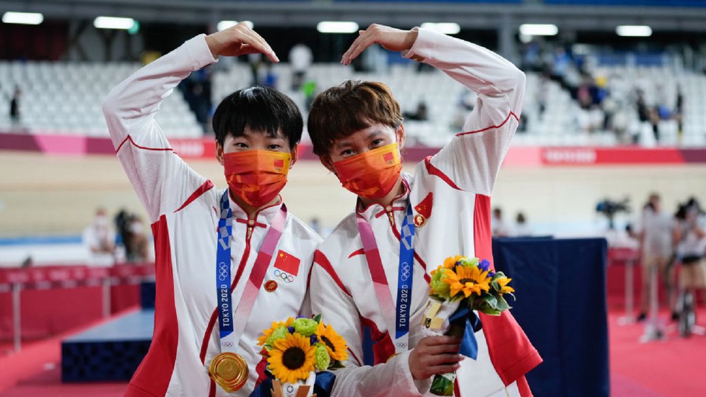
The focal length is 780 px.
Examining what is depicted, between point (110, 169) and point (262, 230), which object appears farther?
point (110, 169)

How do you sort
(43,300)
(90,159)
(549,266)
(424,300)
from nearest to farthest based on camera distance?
1. (424,300)
2. (549,266)
3. (43,300)
4. (90,159)

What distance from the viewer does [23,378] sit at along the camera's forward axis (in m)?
7.78

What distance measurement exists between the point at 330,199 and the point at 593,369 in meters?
14.9

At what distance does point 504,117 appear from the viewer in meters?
2.33

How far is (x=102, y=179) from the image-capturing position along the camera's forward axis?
17.7 m

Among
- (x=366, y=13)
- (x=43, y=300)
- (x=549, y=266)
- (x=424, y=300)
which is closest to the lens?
(x=424, y=300)

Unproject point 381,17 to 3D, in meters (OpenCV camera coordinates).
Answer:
(0.80, -5.08, 21.92)

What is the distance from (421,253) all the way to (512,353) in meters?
0.39

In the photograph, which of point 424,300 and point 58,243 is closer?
point 424,300

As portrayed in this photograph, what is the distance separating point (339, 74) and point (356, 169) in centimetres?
1869

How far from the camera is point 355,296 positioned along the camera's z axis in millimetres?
2297

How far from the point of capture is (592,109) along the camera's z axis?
67.4 feet

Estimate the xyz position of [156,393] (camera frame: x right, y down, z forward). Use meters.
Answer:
(-0.59, 0.58, 2.34)

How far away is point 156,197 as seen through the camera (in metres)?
2.51

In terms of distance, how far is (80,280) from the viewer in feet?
37.4

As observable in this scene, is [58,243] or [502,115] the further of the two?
[58,243]

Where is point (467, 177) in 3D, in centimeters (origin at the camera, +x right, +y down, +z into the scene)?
(35, -6, 236)

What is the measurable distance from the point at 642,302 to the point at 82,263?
419 inches

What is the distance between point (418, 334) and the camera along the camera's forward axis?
7.39ft

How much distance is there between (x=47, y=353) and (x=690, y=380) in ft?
23.6

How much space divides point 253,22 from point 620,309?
12.6 meters

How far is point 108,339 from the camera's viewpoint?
713cm
